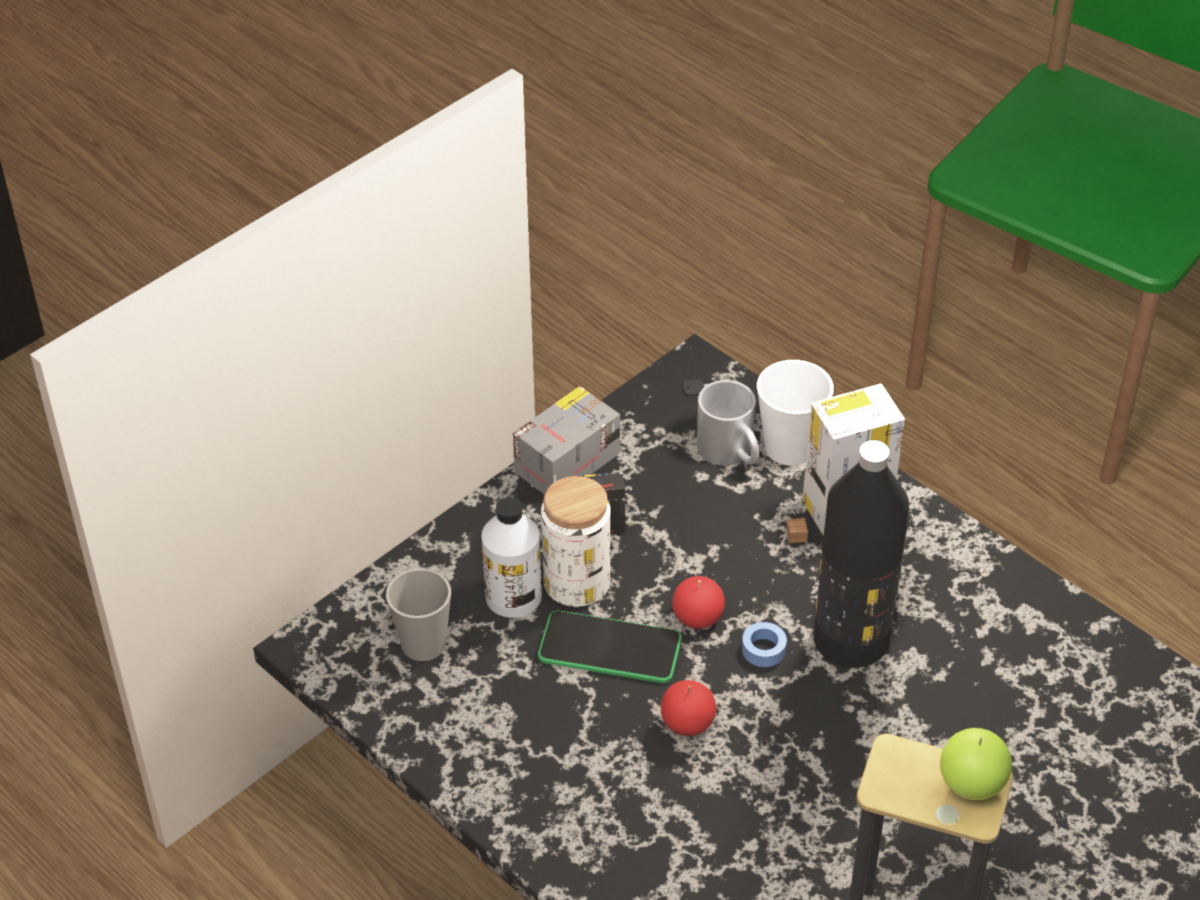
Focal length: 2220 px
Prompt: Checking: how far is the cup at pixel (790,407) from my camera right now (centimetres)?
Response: 276 centimeters.

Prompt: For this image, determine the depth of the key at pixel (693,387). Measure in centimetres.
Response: 284 centimeters.

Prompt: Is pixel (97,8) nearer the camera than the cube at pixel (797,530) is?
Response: No.

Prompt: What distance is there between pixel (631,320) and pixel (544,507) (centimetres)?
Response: 155 centimeters.

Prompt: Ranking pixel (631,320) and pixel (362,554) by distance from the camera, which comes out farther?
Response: Pixel (631,320).

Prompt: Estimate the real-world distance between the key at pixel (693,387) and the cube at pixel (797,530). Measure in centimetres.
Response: 29 centimeters.

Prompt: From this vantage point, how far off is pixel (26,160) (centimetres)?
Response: 435 centimeters.

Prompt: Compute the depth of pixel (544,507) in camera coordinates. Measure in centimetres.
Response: 250 centimeters.

